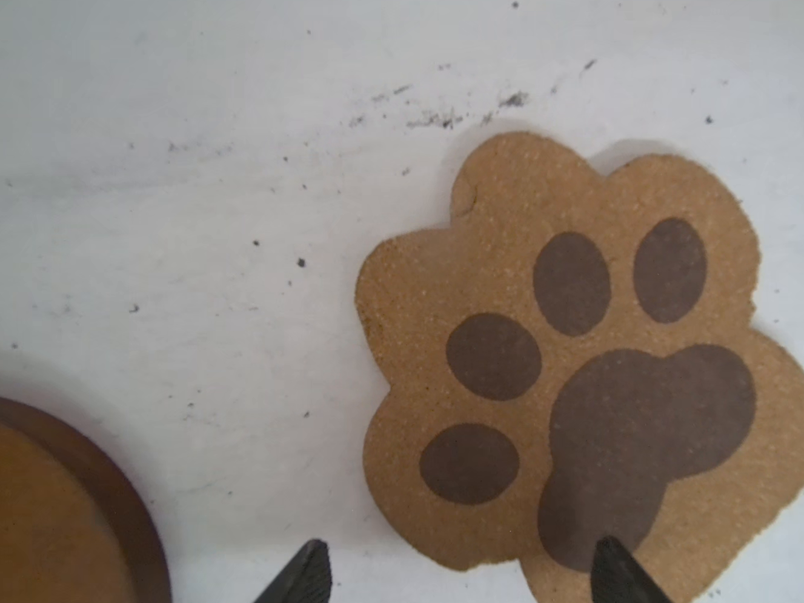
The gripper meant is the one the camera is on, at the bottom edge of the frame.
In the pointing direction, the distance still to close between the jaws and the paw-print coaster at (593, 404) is 1in.
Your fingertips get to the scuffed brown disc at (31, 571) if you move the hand 4in left, 0in down and 0in forward.
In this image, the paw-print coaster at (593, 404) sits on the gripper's right.
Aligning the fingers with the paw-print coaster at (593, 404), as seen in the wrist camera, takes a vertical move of 1in up.
